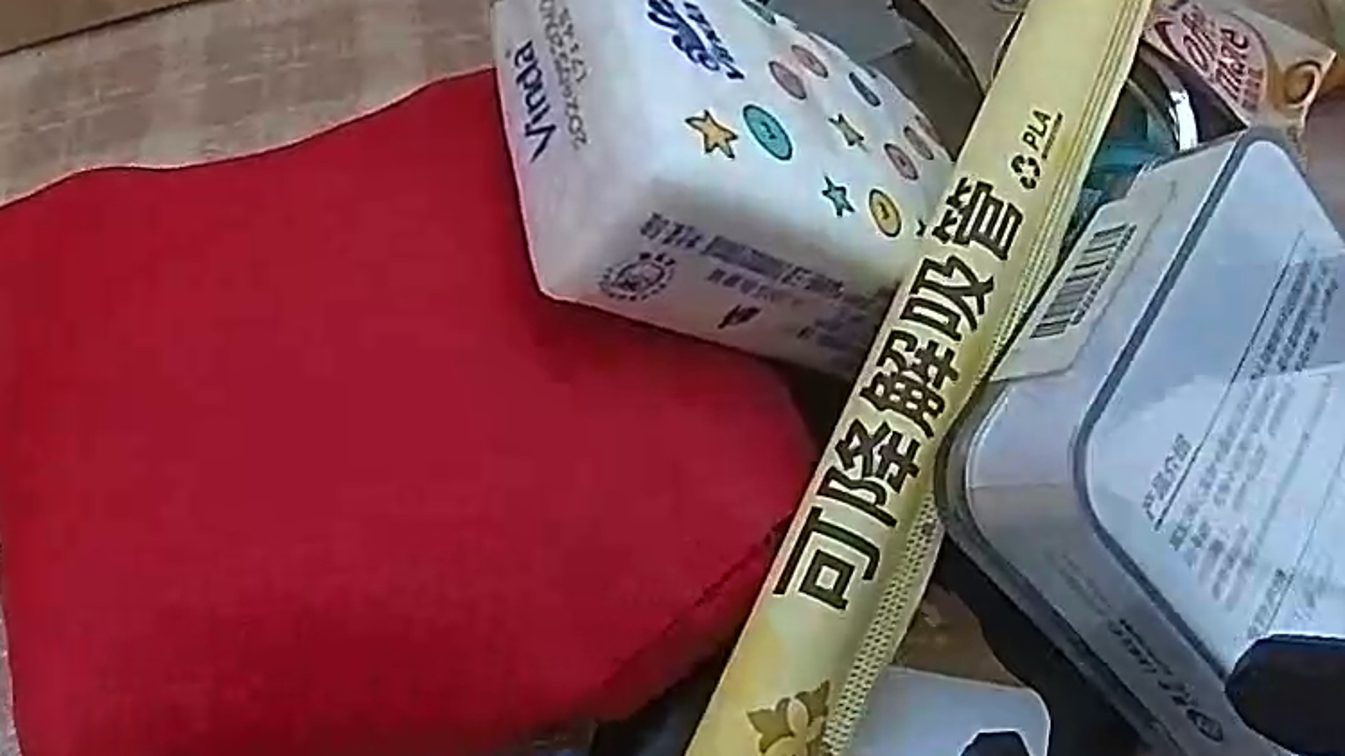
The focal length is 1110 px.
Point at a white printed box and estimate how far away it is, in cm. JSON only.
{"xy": [717, 175], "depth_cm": 12.1}
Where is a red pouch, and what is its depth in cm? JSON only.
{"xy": [347, 514], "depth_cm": 11.8}
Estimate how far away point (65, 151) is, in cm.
19.0
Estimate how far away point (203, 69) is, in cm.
20.1
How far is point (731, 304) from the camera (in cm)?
13.4
